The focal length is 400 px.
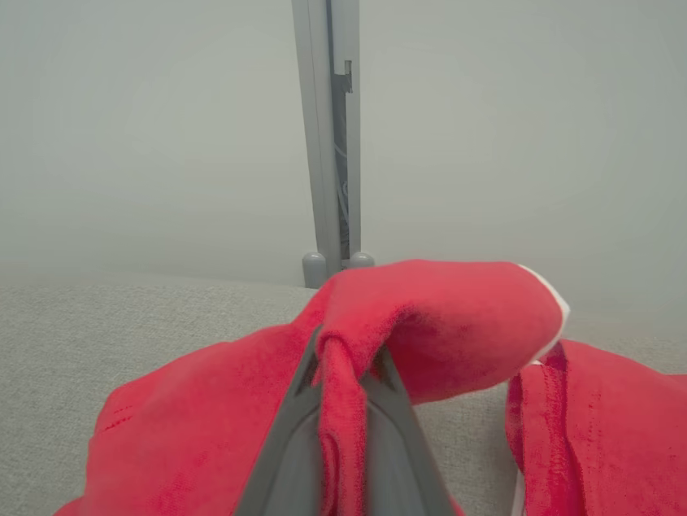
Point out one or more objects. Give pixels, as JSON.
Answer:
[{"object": "red garment", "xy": [437, 321]}]

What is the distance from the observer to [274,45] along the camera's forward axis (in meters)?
0.512

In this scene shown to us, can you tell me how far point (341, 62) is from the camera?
0.508m

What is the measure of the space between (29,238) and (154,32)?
0.508 meters

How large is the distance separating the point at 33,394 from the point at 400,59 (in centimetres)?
48.4

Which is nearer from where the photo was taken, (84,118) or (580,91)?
(580,91)

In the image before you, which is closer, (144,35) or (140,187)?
(144,35)

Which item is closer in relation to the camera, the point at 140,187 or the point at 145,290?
the point at 145,290

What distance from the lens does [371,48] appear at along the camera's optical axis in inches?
19.46

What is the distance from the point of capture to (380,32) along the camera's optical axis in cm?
48.3

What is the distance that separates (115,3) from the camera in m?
0.525

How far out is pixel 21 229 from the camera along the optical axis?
768mm

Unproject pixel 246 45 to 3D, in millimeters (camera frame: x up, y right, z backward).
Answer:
(261, -120, -519)

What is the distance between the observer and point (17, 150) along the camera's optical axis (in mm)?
672

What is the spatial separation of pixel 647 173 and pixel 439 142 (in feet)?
0.823

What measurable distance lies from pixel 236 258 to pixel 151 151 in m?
0.205

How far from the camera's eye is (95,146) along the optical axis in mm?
637

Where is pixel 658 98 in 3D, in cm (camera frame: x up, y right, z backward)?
(17.4, 34.5, -44.9)
